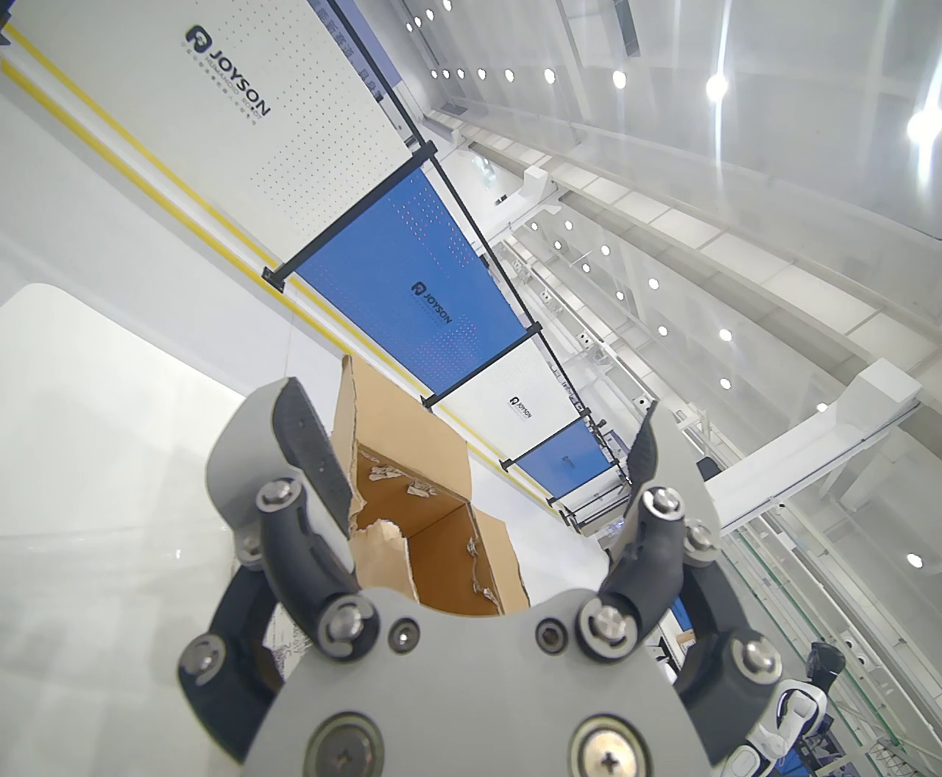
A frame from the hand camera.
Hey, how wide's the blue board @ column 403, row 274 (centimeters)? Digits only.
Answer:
91
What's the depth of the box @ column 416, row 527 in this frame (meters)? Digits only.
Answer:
0.62
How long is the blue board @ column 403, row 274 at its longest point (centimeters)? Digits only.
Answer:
139
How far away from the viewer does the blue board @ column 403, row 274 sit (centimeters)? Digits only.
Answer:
223
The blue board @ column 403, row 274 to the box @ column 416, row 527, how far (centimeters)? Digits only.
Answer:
192
